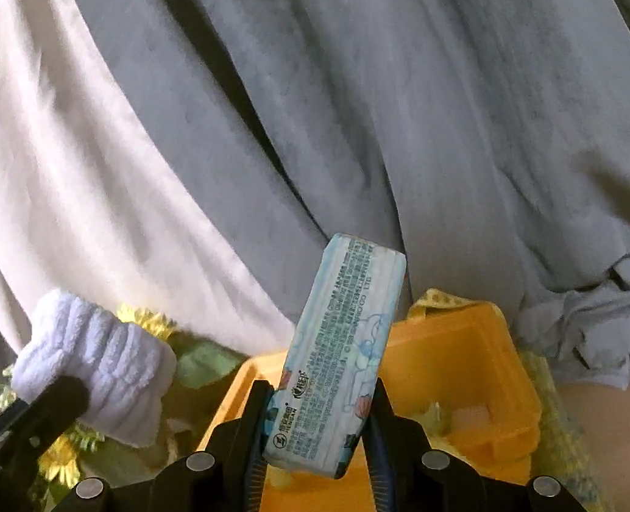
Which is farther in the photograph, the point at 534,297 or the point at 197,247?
the point at 197,247

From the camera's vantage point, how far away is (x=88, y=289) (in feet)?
1.547

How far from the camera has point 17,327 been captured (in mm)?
529

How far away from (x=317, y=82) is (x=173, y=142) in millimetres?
175

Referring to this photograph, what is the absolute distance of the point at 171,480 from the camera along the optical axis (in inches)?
2.52

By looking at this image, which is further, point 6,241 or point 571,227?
point 6,241

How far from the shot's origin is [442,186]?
1.103 feet

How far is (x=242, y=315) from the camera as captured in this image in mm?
501

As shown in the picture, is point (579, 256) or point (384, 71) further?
point (579, 256)

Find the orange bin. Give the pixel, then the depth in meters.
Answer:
(469, 352), 0.380 meters

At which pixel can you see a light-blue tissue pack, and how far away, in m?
[340, 352], 0.103 m

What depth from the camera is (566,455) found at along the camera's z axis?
0.282 metres

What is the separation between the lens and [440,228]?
0.356m

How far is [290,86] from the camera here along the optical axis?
333 millimetres

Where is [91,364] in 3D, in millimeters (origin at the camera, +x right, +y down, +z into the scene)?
(-98, 45, 138)

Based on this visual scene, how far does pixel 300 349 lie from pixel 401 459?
4.2 centimetres

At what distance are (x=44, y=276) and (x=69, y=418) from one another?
1.424 feet

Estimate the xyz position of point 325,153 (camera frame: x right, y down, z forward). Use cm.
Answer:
(1.0, -10.1, 36.0)

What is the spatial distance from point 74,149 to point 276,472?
441mm
